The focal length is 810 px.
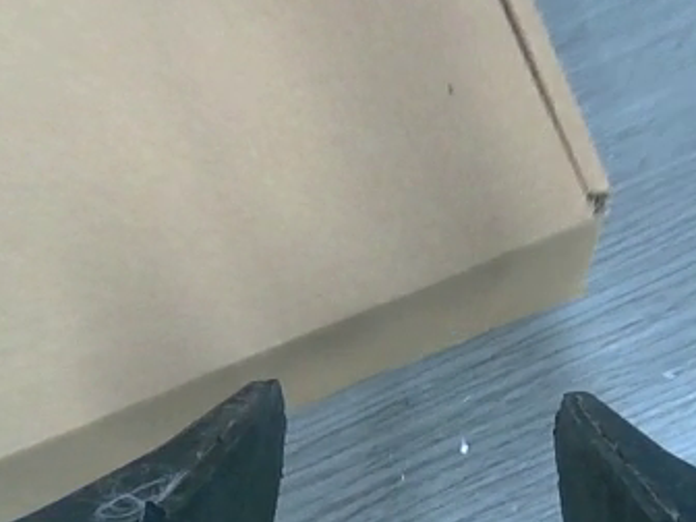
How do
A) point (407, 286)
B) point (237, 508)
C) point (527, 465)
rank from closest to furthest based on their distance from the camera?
point (237, 508) → point (407, 286) → point (527, 465)

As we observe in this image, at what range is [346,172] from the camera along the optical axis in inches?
6.21

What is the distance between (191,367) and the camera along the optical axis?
15.6cm

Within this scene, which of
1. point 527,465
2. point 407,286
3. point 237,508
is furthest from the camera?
point 527,465

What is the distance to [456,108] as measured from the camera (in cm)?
15.8

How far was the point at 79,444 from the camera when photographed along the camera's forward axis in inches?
6.47

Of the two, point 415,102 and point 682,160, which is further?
point 682,160

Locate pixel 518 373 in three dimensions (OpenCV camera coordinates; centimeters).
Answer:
(4.8, 3.2, 22.2)

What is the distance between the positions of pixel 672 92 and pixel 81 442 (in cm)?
18.2

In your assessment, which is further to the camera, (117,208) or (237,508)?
(117,208)

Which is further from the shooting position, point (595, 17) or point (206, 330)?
point (595, 17)

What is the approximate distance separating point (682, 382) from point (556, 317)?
4.0cm

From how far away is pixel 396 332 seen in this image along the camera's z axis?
0.18 m

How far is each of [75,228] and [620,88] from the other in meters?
0.15

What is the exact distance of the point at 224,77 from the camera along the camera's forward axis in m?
0.16

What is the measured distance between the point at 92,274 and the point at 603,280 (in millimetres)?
137

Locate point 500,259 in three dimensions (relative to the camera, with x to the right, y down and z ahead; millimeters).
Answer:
(30, 0, 157)

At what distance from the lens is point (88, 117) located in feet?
0.53

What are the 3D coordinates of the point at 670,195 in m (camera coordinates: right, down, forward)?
(0.092, -0.019, 0.226)

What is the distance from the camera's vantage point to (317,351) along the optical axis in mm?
172

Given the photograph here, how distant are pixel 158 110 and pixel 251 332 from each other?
0.152 feet

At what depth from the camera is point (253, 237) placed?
0.16 metres

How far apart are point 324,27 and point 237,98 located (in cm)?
2.2
